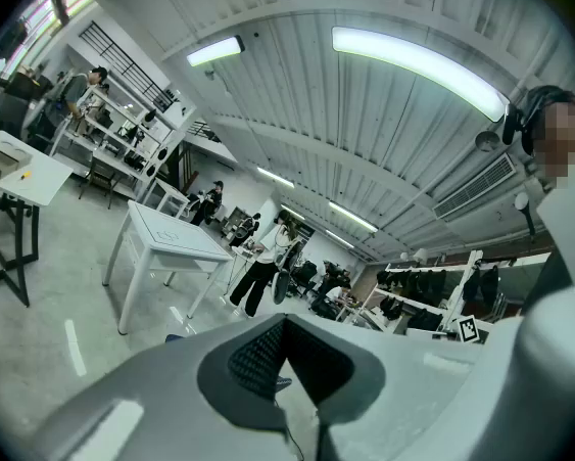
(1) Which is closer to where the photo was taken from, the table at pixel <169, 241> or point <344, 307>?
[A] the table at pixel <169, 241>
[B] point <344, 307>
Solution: [A]
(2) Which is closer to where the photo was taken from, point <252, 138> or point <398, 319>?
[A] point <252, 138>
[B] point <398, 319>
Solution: [B]
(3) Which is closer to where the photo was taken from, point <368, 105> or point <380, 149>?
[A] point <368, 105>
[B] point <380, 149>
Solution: [A]
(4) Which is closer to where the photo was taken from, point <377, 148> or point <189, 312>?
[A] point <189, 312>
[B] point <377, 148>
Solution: [A]
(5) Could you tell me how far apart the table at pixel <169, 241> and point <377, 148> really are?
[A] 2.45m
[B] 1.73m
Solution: [A]
